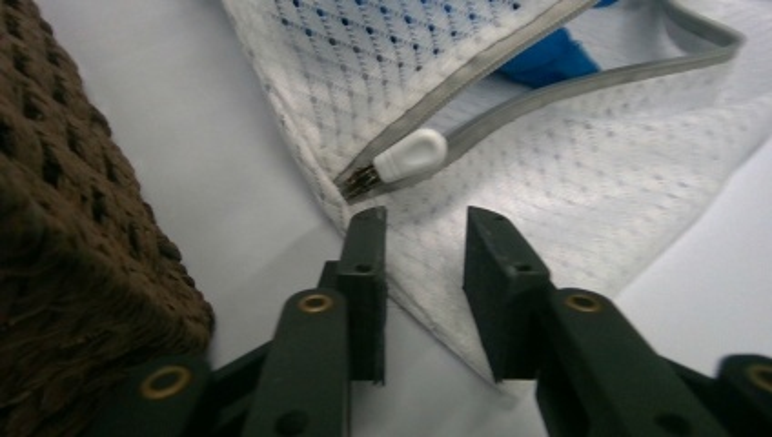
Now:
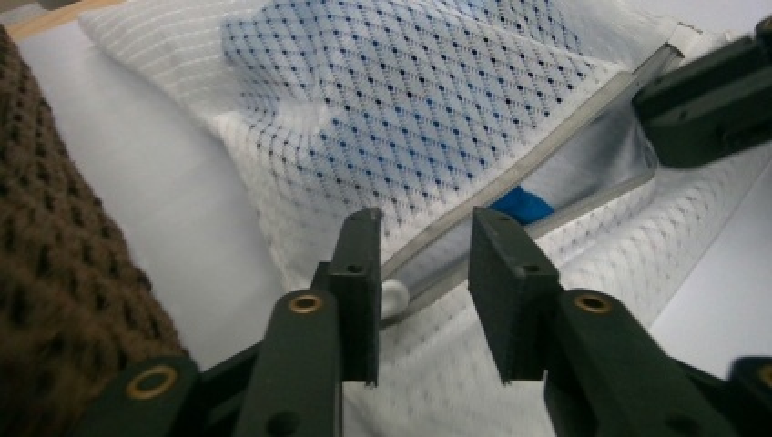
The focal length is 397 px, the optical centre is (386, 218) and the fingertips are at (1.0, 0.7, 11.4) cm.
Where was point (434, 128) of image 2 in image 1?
out of view
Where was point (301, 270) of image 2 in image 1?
[308, 118]
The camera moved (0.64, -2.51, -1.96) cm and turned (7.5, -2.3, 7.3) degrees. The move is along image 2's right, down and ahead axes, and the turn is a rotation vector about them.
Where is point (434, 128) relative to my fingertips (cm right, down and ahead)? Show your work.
Same point in image 1: out of view, so can't triangulate
Estimated depth ~ 13.1 cm
Right of the camera = (x - centre x) * depth / focal length = (434 - 386) * 13.1 / 397 = 1.6 cm
Down from the camera = (y - centre y) * depth / focal length = (128 - 218) * 13.1 / 397 = -3.0 cm
From the fingertips = (right, down, depth) - fingertips = (1.6, -3.0, 13.1) - (1.0, 0.7, 11.4) = (0.6, -3.7, 1.7) cm
Would closing now pinch that exact spot? no
